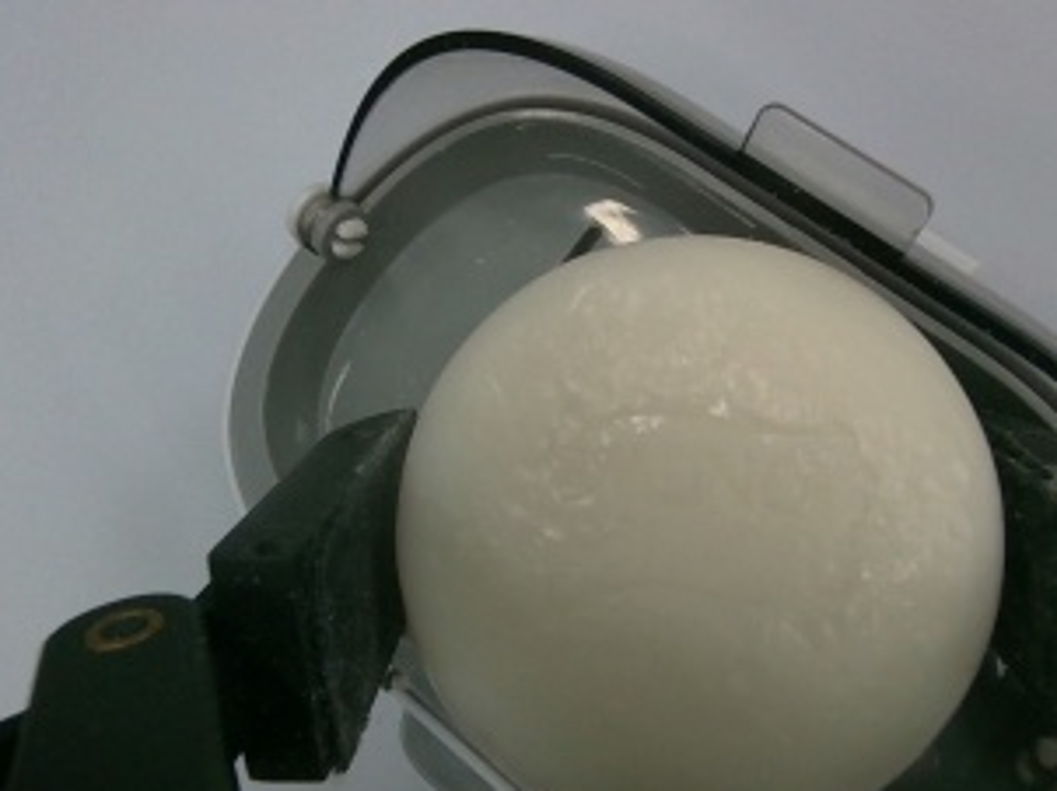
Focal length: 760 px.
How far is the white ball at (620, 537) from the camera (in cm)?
7.8
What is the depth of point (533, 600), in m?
0.073
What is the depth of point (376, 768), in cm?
14.2
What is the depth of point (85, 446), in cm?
16.4
